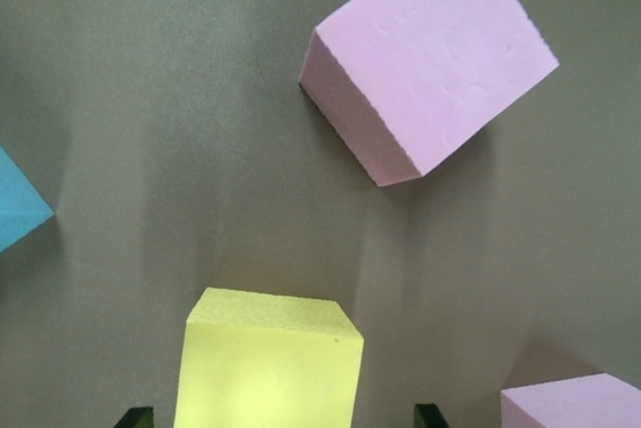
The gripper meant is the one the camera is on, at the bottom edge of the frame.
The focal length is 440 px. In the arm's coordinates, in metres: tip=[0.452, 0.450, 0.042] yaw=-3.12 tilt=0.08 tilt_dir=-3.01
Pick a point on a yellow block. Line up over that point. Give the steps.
Yellow block: pixel (265, 422)
Where the gripper would land: (284, 412)
Gap right in the image ~ -0.007 m
Gap up in the image ~ 0.007 m (measured parallel to the ground, though from here the point appears below the landing spot)
Image right, in the arm's axes = (cos(yaw), sin(yaw)) = (cos(-3.12), sin(-3.12)) = (-1.000, -0.022)
Image up, in the arm's axes = (-sin(yaw), cos(yaw)) = (0.022, -1.000)
Move = gap right * image right + gap up * image up = -0.007 * (-1.000, -0.022) + 0.007 * (0.022, -1.000) = (0.007, -0.007) m
New position = tip + move = (0.452, 0.450) + (0.007, -0.007) = (0.459, 0.443) m
Distance to move = sqrt(0.007**2 + (-0.007)**2) = 0.010 m
Lined up already (within 0.02 m)? 0.010 < 0.02, so yes
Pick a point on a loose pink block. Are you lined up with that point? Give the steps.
Loose pink block: pixel (424, 79)
Where the gripper would land: (284, 412)
Gap right in the image ~ 0.048 m
Gap up in the image ~ 0.117 m
Image right, in the arm's axes = (cos(yaw), sin(yaw)) = (cos(-3.12), sin(-3.12)) = (-1.000, -0.022)
Image up, in the arm's axes = (-sin(yaw), cos(yaw)) = (0.022, -1.000)
Move = gap right * image right + gap up * image up = 0.048 * (-1.000, -0.022) + 0.117 * (0.022, -1.000) = (-0.045, -0.118) m
New position = tip + move = (0.452, 0.450) + (-0.045, -0.118) = (0.407, 0.332) m
Distance to move = sqrt((-0.045)**2 + (-0.118)**2) = 0.126 m
Lined up (within 0.02 m)? 0.126 >= 0.02, so no
